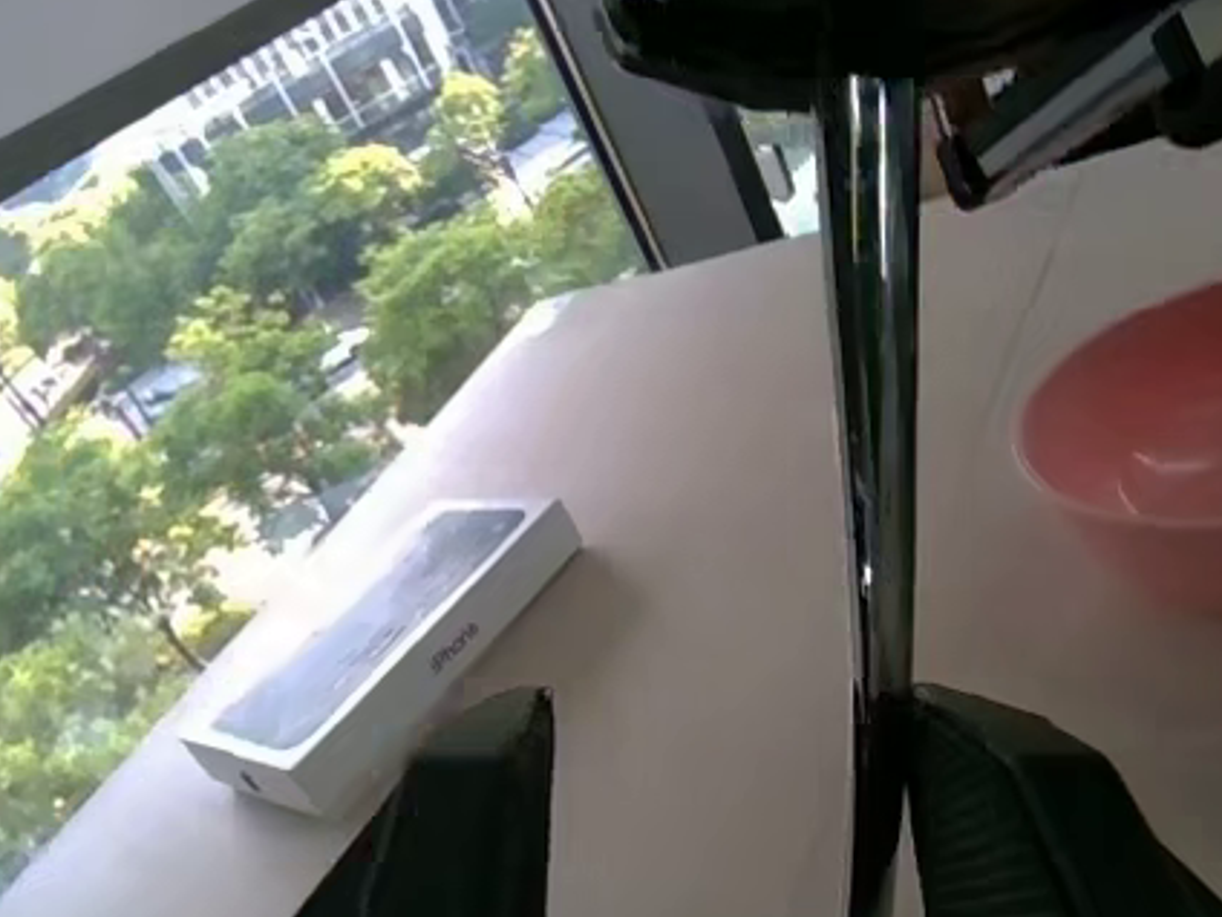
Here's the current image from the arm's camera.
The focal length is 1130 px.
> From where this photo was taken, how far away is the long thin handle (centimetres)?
approximately 8.8 centimetres
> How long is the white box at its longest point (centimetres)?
approximately 18.2 centimetres
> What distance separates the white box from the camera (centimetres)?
approximately 43.2 centimetres
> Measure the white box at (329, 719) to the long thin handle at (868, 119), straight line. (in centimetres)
approximately 37.8 centimetres
